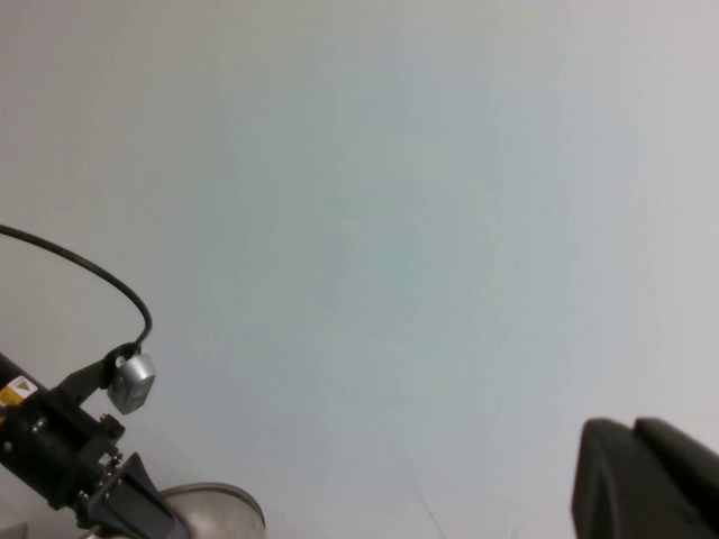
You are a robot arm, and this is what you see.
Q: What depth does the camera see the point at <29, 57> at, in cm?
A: 70.8 centimetres or so.
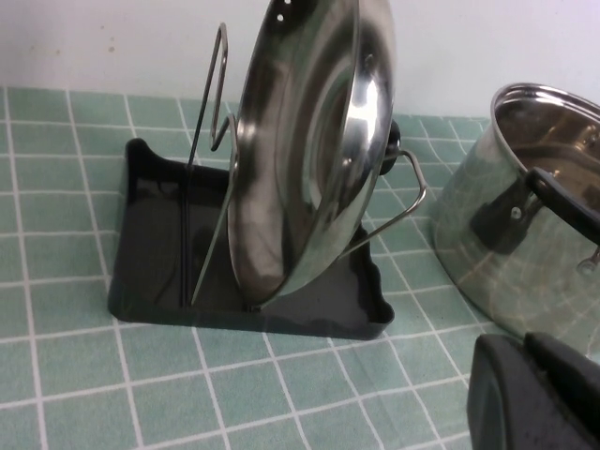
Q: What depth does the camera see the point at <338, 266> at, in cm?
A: 49.4 centimetres or so.
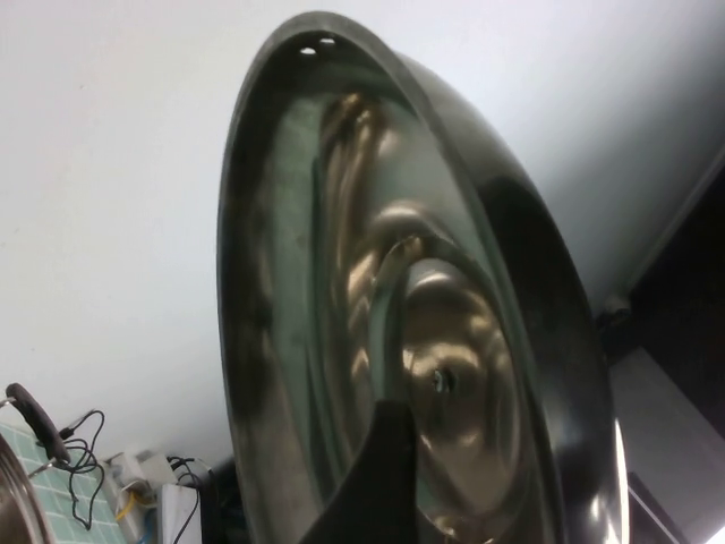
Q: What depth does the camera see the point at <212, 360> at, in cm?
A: 103.9 centimetres or so.
